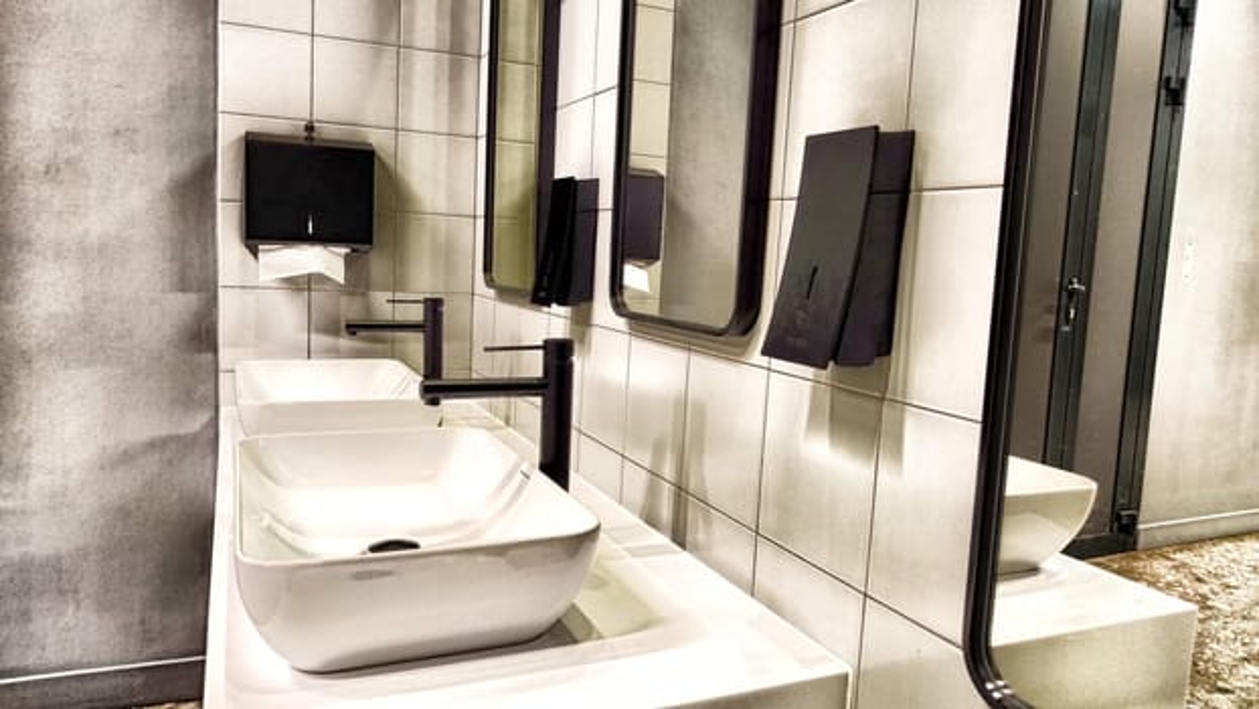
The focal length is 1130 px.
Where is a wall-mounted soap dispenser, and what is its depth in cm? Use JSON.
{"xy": [843, 250], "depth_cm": 109.6}
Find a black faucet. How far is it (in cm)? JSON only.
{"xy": [527, 387], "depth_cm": 146.2}
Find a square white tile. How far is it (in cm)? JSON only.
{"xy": [924, 515], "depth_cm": 105.5}
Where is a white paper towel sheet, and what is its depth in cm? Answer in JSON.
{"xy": [300, 262], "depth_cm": 227.4}
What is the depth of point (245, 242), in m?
2.26
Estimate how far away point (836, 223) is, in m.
1.11
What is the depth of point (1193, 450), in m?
0.81
